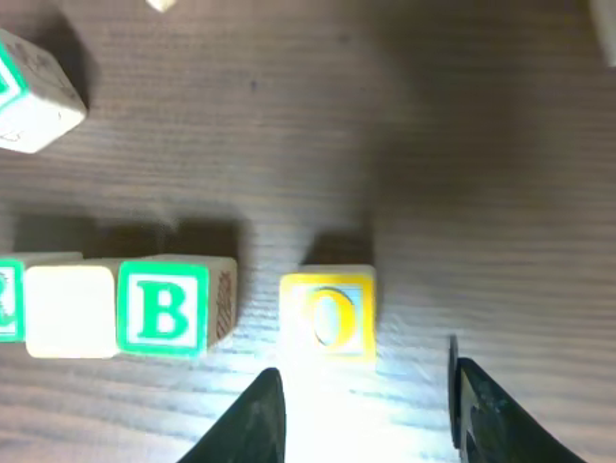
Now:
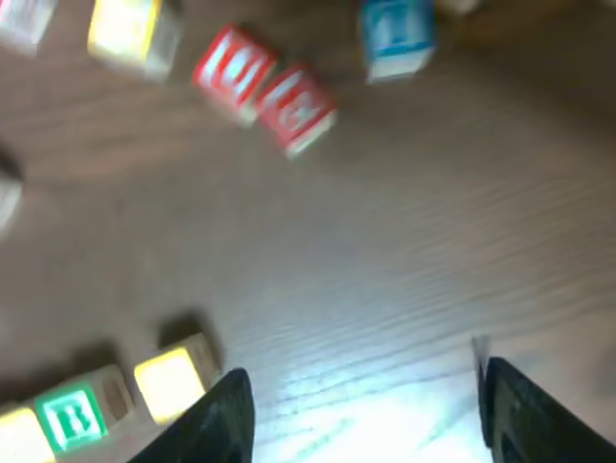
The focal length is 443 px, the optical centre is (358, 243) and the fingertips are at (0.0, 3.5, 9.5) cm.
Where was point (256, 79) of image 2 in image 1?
out of view
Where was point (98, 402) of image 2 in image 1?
[208, 303]
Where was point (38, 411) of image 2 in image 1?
[120, 282]
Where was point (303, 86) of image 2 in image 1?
out of view
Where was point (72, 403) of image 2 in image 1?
[172, 290]
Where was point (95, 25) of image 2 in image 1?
out of view
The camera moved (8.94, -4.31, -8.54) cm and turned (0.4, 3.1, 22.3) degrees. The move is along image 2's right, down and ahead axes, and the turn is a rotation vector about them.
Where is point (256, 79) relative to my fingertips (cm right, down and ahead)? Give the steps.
In image 1: out of view, so can't triangulate
Estimated depth ≈ 21.8 cm
Right of the camera = (x − centre x) × depth ÷ focal length = (256 − 358) × 21.8 ÷ 443 = -5.0 cm
Down from the camera = (y − centre y) × depth ÷ focal length = (79 − 243) × 21.8 ÷ 443 = -8.1 cm
From the fingertips = (right, down, depth) − fingertips = (-5.0, -8.1, 21.8) − (0.0, 3.5, 9.5) = (-5.0, -11.6, 12.3) cm
If I closed now, would that point be between the fingertips? no
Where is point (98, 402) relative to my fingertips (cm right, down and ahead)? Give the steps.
In image 1: (208, 303)
Lens distortion: small
Corrected for the turn = (208, 303) rotated by (-0.4, -3.1, -22.3) degrees = (217, 365)
Shift in x = 217 − 98 = 119 px
Pixels from centre = 217 − 358 = -141 px
Depth = (focal length × move right − pixels from centre × move ahead) ÷ shift = (443 × 8.94 − (-141) × (-8.54)) ÷ 119 = (3960.42 − 1204.14) ÷ 119 = 2756.28 ÷ 119 = 23.2 cm
Right of the camera ≈ -13.8 cm
Down from the camera ≈ 8.4 cm
From the fingertips = (right, down, depth) − fingertips = (-13.8, 8.4, 23.2) − (0.0, 3.5, 9.5) = (-13.8, 4.9, 13.7) cm
If I closed now, would that point be between the fingertips? no
